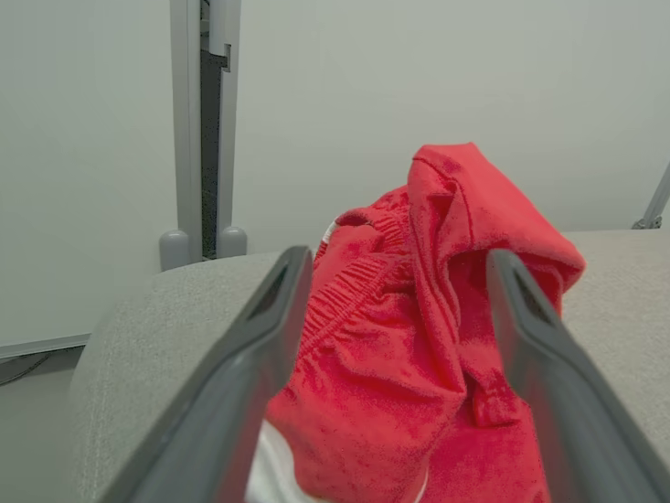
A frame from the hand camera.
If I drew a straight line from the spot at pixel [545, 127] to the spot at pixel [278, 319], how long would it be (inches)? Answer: 34.3 inches
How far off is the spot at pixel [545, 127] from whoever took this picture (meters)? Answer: 0.810 meters
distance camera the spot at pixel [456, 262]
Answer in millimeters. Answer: 173 millimeters
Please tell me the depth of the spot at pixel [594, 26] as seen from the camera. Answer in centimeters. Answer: 72.5 centimeters
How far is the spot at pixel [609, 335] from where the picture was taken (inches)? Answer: 13.5 inches
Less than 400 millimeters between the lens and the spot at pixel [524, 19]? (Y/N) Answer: N
